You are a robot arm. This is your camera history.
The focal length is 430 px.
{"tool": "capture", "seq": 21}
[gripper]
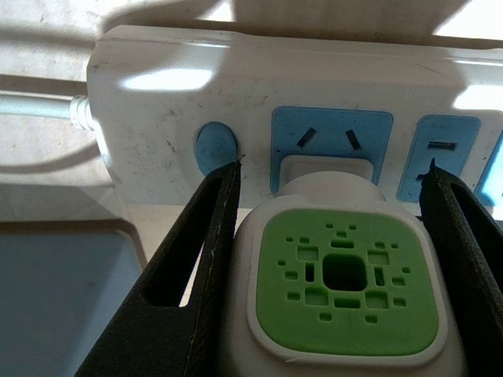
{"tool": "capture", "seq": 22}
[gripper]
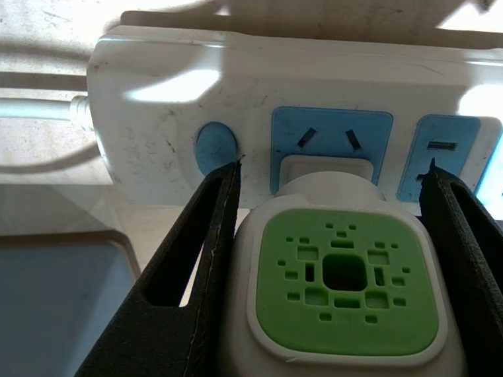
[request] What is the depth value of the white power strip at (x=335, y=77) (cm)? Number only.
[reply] 11.1
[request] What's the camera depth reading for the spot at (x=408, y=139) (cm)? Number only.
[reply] 11.7
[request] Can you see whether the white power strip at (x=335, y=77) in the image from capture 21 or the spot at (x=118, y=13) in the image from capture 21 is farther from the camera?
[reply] spot at (x=118, y=13) in the image from capture 21
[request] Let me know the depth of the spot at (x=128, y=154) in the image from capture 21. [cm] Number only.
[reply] 13.3
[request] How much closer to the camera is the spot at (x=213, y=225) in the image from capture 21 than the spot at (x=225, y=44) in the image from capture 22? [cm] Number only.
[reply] 2.4
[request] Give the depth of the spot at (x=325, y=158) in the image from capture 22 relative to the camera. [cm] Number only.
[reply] 12.1
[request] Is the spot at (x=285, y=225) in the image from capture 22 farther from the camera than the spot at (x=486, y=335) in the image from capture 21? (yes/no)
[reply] Yes.
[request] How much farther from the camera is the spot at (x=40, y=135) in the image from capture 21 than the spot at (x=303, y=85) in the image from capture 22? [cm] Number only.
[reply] 6.5
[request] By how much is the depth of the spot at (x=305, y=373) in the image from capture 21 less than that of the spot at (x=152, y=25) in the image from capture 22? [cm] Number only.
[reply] 8.7
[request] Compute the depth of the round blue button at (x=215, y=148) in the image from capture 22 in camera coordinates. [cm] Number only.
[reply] 12.5
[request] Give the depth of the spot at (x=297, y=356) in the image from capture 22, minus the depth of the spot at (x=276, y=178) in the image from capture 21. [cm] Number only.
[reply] -6.1
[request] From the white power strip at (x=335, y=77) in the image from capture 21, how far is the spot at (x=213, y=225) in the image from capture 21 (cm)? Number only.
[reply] 5.0
